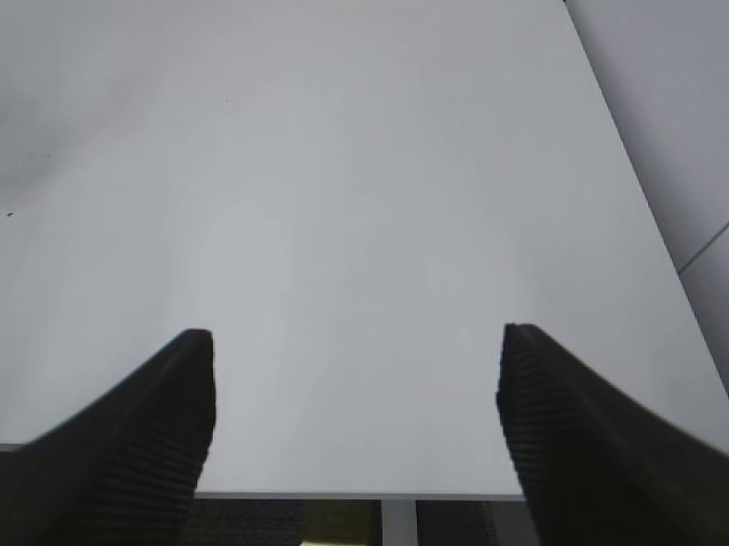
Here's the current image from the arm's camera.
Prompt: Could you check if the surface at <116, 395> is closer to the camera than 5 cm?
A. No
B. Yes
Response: A.

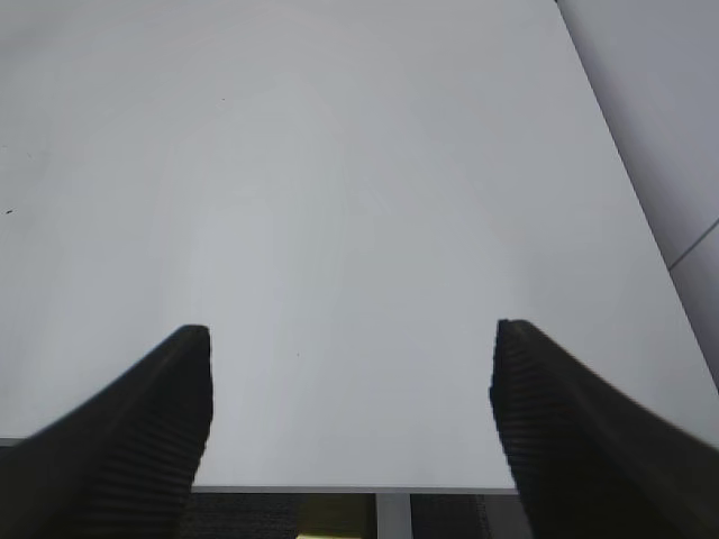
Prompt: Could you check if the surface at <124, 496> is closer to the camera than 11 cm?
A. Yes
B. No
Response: A.

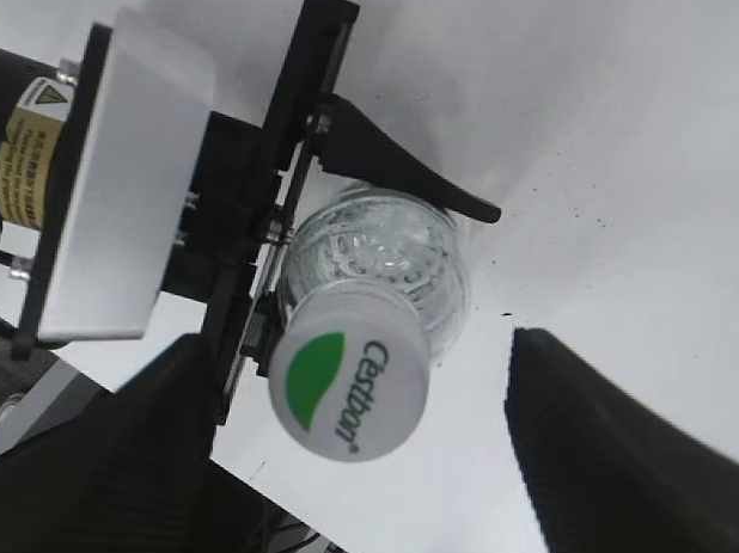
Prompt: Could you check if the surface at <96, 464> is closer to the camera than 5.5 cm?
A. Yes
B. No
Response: B.

